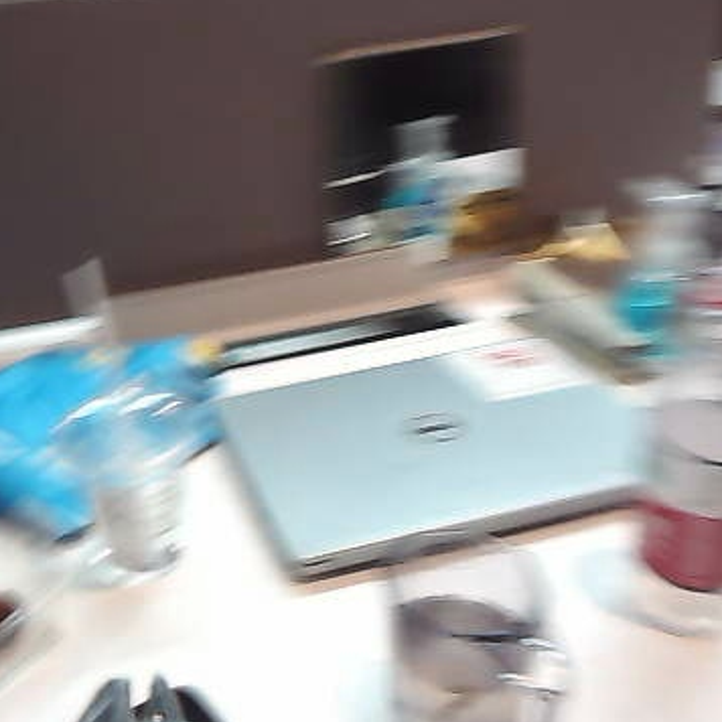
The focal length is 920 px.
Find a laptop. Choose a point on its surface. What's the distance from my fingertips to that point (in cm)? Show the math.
Where the fingertips would meet: at (136, 716), depth ~ 9.5 cm
Laptop: at (485, 435), depth ~ 71.8 cm
Ahead = object depth - fingertip depth = 71.8 - 9.5 = 62.3 cm
Right of the fingertips ~ 21.1 cm
Down from the fingertips ~ 3.1 cm
Distance = sqrt(ahead**2 + right**2 + down**2) = sqrt(62.3**2 + 21.1**2 + 3.1**2) = 65.8 cm
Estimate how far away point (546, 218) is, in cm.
110.1
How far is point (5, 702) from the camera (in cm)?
53.5
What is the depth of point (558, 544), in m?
0.631
